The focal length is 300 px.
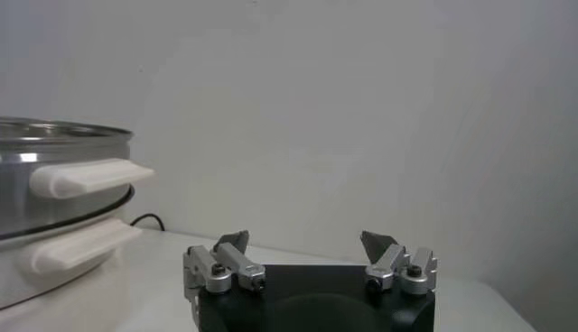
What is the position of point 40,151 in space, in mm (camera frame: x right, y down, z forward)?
(-190, -12, 221)

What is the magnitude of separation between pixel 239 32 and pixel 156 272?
0.44 metres

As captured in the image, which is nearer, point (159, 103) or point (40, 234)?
point (40, 234)

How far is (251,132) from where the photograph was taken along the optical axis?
1.858ft

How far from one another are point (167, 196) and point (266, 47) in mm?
360

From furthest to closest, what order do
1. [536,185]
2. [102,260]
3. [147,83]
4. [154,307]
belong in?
1. [147,83]
2. [536,185]
3. [154,307]
4. [102,260]

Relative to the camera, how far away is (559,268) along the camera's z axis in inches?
20.30

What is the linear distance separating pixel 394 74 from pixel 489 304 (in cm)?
40.3

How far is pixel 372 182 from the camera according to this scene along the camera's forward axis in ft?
1.78

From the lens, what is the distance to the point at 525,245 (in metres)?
0.52

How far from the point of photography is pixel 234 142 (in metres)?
0.57

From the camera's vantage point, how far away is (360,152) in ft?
1.76

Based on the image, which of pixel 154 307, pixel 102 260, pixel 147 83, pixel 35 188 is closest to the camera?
pixel 35 188

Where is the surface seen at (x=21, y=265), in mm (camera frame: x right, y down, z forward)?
(-203, 74, 220)

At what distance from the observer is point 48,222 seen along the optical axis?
233 millimetres

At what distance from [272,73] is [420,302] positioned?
48.2 centimetres

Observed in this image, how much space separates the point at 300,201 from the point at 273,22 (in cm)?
33.4

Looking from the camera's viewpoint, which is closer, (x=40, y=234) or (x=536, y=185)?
(x=40, y=234)

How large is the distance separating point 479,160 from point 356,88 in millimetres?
246

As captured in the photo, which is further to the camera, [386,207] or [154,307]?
[386,207]

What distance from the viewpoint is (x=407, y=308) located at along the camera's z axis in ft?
0.43

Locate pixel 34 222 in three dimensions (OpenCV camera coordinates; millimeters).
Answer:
(-197, 42, 224)

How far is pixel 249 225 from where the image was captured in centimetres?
59.2
